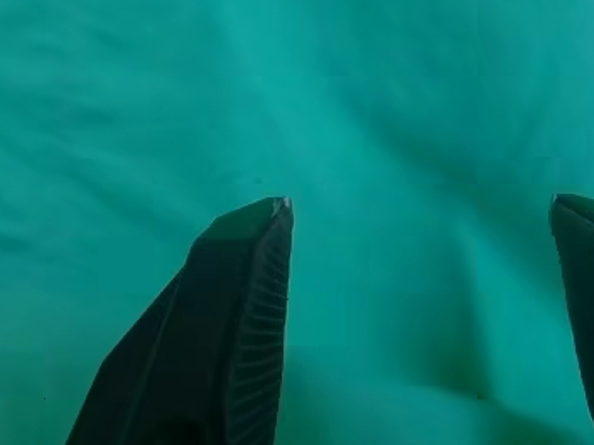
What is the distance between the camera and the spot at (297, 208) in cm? 12.8 cm.
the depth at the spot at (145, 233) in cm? 12.8 cm.
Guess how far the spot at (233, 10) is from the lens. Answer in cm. 13.4 cm.
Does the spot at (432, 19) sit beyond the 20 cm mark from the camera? No.
